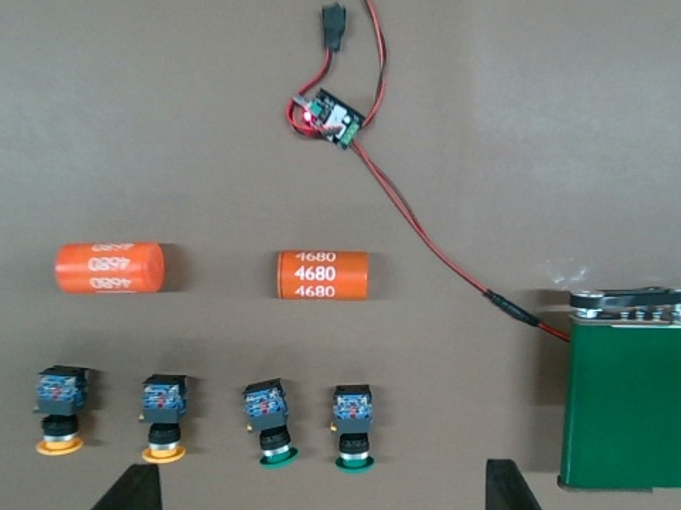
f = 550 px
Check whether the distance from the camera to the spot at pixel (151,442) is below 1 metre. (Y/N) Y
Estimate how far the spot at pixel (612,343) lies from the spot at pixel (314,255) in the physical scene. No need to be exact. 0.27 metres or so.
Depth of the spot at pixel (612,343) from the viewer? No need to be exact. Around 0.46 metres.
